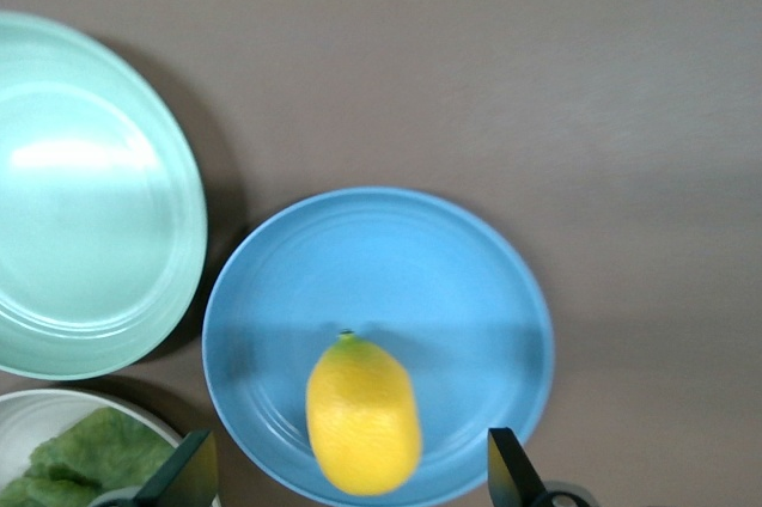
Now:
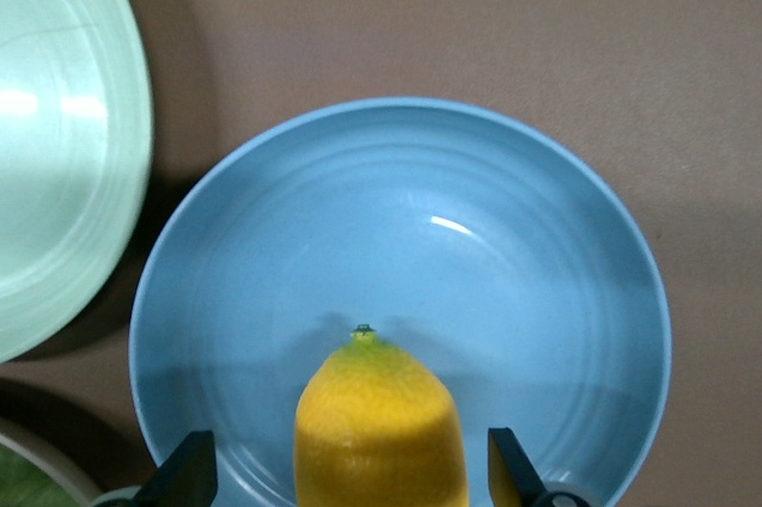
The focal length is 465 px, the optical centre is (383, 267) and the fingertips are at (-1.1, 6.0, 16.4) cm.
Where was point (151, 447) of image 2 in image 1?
[220, 413]
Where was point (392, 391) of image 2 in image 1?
[362, 370]
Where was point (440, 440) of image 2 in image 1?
[395, 399]
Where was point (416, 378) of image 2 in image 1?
[379, 360]
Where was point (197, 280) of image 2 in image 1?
[240, 307]
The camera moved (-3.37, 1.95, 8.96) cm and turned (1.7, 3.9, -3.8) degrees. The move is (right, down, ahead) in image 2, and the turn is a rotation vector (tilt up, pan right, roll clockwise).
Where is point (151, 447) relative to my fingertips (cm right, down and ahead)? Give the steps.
Same point in image 1: (220, 413)
Lens distortion: small
Corrected for the turn = (220, 413) rotated by (-1.7, -3.9, 3.8) degrees = (171, 420)
Disparity in y = 420 - 447 = -27 px
Pixels from centre = 420 - 267 = 153 px
Depth = (focal length × move down - pixels from centre × move ahead) / disparity = (465 × 1.95 - 153 × 8.96) / (-27) = (906.75 - 1370.88) / (-27) = -464.13 / (-27) = 17.2 cm
Right of the camera = (x - centre x) × depth / focal length = (151 - 383) × 17.2 / 465 = -8.6 cm
Down from the camera = (y - centre y) × depth / focal length = (447 - 267) × 17.2 / 465 = 6.7 cm
Offset = (right, down, depth) - fingertips = (-8.6, 6.7, 17.2) - (-1.1, 6.0, 16.4) = (-7.5, 0.7, 0.8) cm
If I closed now, would that point be between the fingertips? no
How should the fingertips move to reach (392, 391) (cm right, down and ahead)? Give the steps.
Same point in image 1: (362, 370)
Lens distortion: small
Corrected for the turn = (362, 370) rotated by (-1.7, -3.9, 3.8) degrees = (323, 383)
Disparity in x = 323 - 392 = -69 px
Pixels from centre = 323 - 383 = -60 px
Depth = (focal length × move right - pixels from centre × move ahead) / disparity = (465 × (-3.37) - (-60) × 8.96) / (-69) = (-1567.05 - (-537.6)) / (-69) = -1029.45 / (-69) = 14.9 cm
Right of the camera = (x - centre x) × depth / focal length = (392 - 383) × 14.9 / 465 = 0.3 cm
Down from the camera = (y - centre y) × depth / focal length = (391 - 267) × 14.9 / 465 = 4.0 cm
Offset = (right, down, depth) - fingertips = (0.3, 4.0, 14.9) - (-1.1, 6.0, 16.4) = (1.4, -2.0, -1.5) cm
If I closed now, would that point be between the fingertips? no
